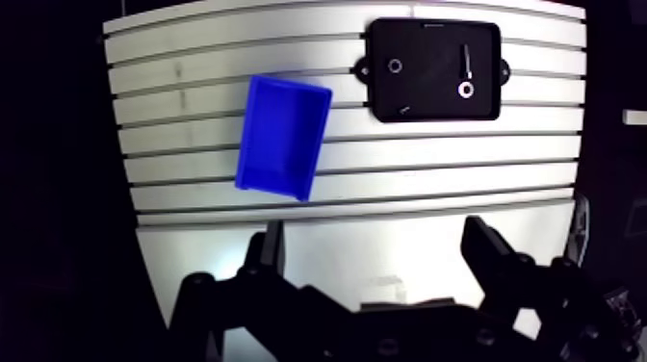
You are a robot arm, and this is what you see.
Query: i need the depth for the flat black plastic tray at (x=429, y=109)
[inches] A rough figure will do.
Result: 20 in
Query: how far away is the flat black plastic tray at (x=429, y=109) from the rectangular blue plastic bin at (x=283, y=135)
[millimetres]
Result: 219 mm
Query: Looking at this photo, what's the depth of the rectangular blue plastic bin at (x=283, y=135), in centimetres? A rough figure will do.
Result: 54 cm
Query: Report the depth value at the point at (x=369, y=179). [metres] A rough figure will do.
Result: 0.56 m
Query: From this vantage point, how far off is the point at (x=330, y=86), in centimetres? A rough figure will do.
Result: 51 cm
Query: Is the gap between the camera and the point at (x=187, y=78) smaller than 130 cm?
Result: Yep
